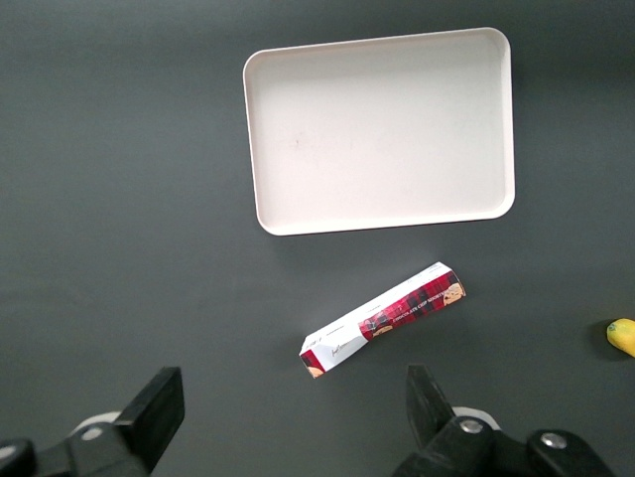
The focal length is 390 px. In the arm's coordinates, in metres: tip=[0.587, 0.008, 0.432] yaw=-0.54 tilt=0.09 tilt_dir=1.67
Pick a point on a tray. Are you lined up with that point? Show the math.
Tray: at (273, 213)
Spot straight below the gripper: (325, 252)
Offset right in the picture ≈ -0.078 m
Offset up in the picture ≈ 0.060 m
Picture right, in the arm's axes = (cos(yaw), sin(yaw)) = (cos(-0.54), sin(-0.54)) = (0.858, -0.514)
Picture up, in the arm's axes = (-sin(yaw), cos(yaw)) = (0.514, 0.858)
Move = offset right * picture right + offset up * picture up = -0.078 * (0.858, -0.514) + 0.060 * (0.514, 0.858) = (-0.036, 0.092) m
Goal = tip + move = (0.587, 0.008) + (-0.036, 0.092) = (0.551, 0.100) m
Length of the move = sqrt((-0.036)^2 + 0.092^2) = 0.099 m
Lined up (within 0.02 m)? 0.099 >= 0.02, so no
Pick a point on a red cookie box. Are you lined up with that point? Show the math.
Red cookie box: at (384, 318)
Spot straight below the gripper: (325, 252)
Offset right in the picture ≈ 0.078 m
Offset up in the picture ≈ -0.076 m
Picture right, in the arm's axes = (cos(yaw), sin(yaw)) = (cos(-0.54), sin(-0.54)) = (0.858, -0.514)
Picture up, in the arm's axes = (-sin(yaw), cos(yaw)) = (0.514, 0.858)
Move = offset right * picture right + offset up * picture up = 0.078 * (0.858, -0.514) + (-0.076) * (0.514, 0.858) = (0.028, -0.105) m
Goal = tip + move = (0.587, 0.008) + (0.028, -0.105) = (0.615, -0.097) m
Length of the move = sqrt(0.028^2 + (-0.105)^2) = 0.109 m
Lined up (within 0.02 m)? 0.109 >= 0.02, so no
